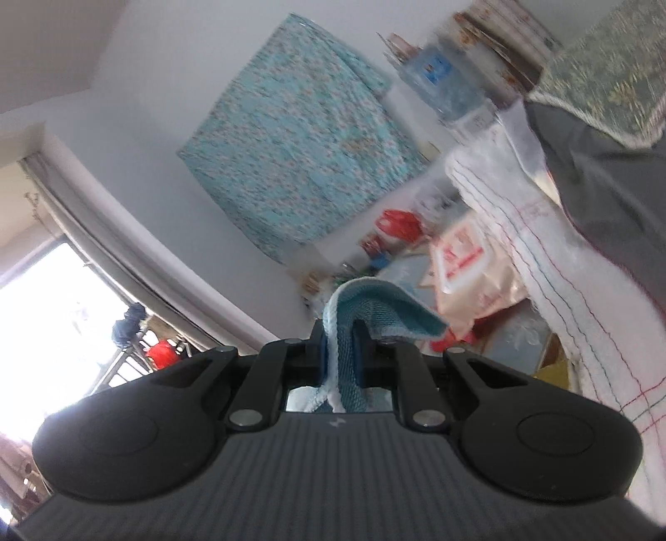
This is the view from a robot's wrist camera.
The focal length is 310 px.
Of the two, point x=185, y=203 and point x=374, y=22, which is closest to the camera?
point x=374, y=22
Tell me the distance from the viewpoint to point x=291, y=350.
about 93 millimeters
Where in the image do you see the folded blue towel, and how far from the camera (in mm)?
x=375, y=308, 128 millimeters
